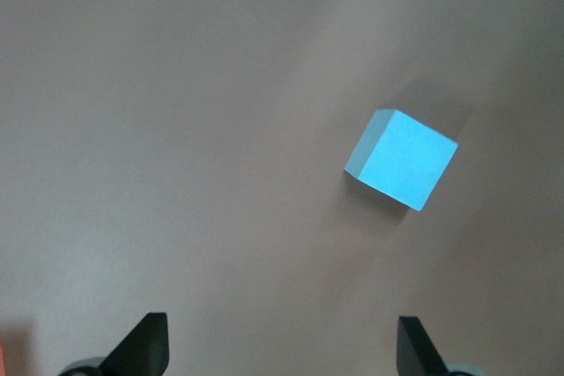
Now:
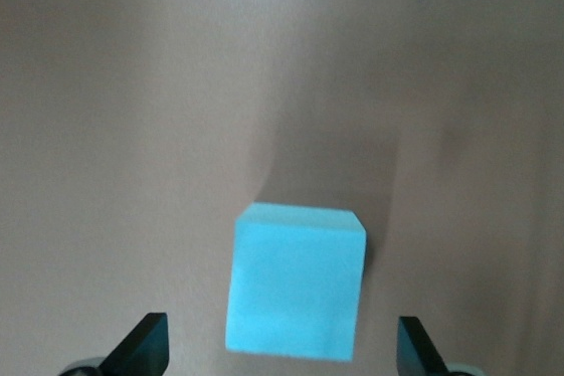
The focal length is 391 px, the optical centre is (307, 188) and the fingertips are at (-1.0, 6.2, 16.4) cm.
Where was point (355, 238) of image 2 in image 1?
[451, 145]
